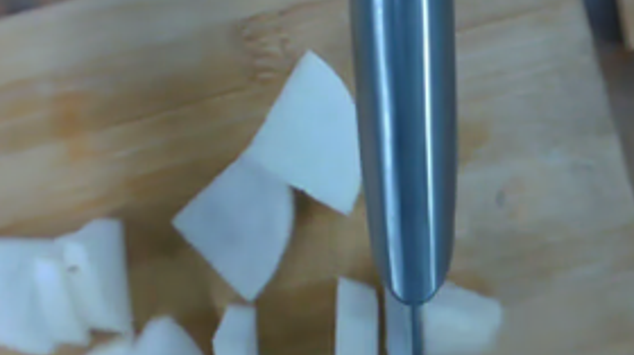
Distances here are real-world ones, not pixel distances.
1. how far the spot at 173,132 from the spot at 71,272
Around 5.0 cm
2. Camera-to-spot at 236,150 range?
Around 30.1 cm
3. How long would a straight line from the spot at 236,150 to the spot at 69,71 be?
Around 5.3 cm
